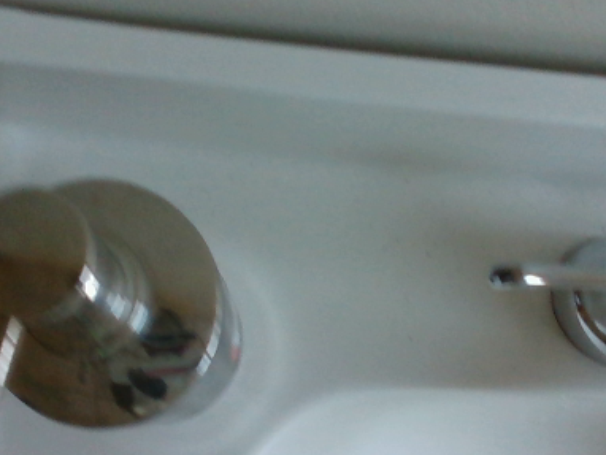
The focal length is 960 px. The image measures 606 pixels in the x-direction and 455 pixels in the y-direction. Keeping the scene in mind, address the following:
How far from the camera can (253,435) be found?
38.4cm

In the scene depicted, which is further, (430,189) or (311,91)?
(430,189)

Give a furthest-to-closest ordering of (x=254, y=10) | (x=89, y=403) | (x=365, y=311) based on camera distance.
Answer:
(x=365, y=311) > (x=254, y=10) > (x=89, y=403)

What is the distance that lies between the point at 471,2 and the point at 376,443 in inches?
7.66

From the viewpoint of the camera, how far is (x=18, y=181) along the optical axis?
39.1 cm

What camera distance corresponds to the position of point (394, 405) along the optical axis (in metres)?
0.392

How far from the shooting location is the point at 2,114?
384 mm

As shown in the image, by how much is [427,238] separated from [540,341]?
6.2 centimetres

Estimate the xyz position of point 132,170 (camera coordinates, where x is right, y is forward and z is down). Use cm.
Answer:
(-7.0, 39.4, -2.3)

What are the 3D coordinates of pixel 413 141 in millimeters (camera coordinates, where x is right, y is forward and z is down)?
(42, 369, -33)

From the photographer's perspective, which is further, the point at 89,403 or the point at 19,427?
the point at 19,427

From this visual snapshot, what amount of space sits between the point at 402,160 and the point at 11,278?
8.85 inches

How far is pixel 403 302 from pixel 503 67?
0.101 meters

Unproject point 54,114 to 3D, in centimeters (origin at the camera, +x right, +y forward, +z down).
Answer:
(-9.7, 37.8, -4.4)

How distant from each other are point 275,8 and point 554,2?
0.092m

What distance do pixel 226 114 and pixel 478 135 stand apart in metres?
0.094

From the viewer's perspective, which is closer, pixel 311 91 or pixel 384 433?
pixel 311 91

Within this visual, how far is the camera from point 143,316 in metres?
0.236

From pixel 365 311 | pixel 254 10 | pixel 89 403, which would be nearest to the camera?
pixel 89 403

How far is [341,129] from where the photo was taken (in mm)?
362

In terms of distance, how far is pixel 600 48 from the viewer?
0.340 metres

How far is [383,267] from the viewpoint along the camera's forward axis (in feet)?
1.290

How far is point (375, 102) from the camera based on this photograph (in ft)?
1.101
